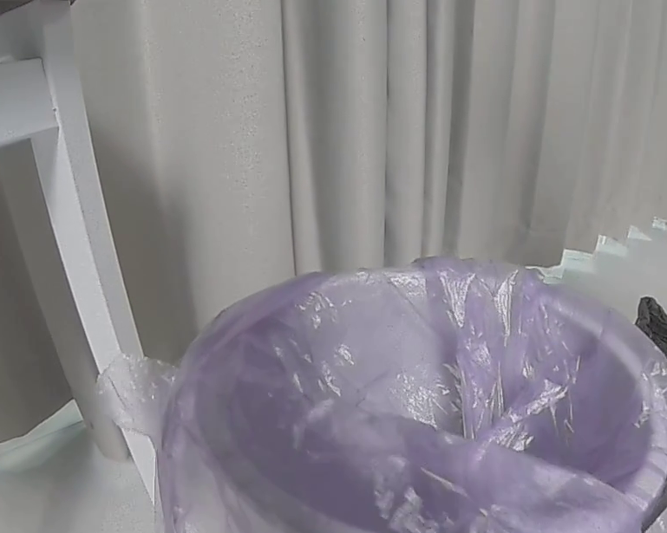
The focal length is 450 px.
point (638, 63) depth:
89 cm.
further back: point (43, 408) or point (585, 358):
Point (43, 408).
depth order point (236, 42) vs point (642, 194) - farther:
Point (642, 194).
